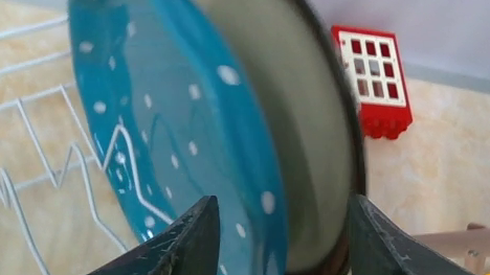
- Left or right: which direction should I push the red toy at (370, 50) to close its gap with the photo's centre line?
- left
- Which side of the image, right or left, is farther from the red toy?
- left
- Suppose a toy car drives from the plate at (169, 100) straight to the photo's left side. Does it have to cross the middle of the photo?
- no
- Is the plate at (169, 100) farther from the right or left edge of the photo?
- right
